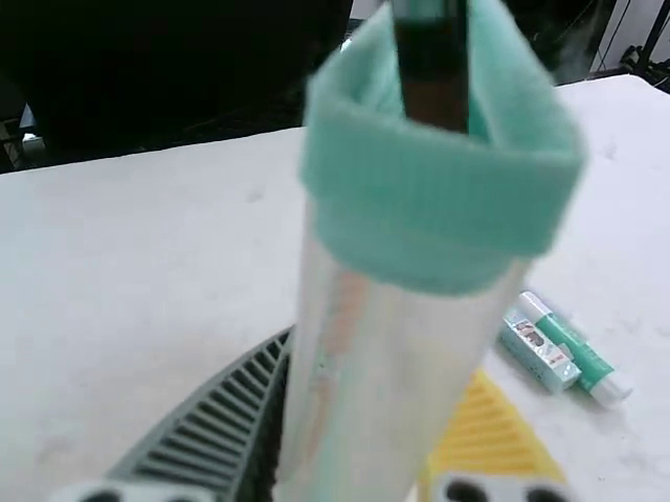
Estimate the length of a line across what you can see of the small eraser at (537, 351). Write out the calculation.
Actual span ~ 2.0 cm
Edges: (523, 366), (549, 340)
Span in the image = sqrt((549 - 523)**2 + (366 - 340)**2) = 37 px
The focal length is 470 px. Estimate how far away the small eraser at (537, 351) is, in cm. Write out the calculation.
Depth = focal length * actual span / span in the image = 470 * 2.0 / 37 = 25.4 cm
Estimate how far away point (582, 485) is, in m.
0.222
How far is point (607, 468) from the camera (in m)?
0.229
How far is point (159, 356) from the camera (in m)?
0.266
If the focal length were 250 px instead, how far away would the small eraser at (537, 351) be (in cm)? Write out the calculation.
Depth = focal length * actual span / span in the image = 250 * 2.0 / 37 = 13.5 cm
